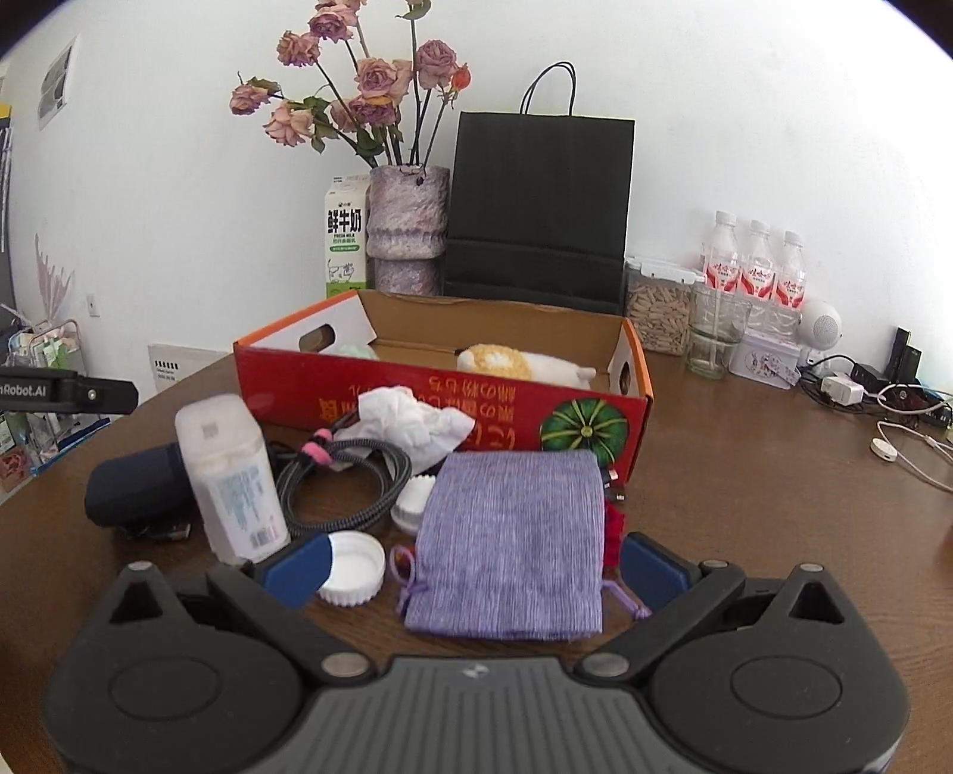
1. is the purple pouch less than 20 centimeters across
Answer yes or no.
Yes
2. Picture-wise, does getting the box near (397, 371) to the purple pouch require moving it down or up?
Down
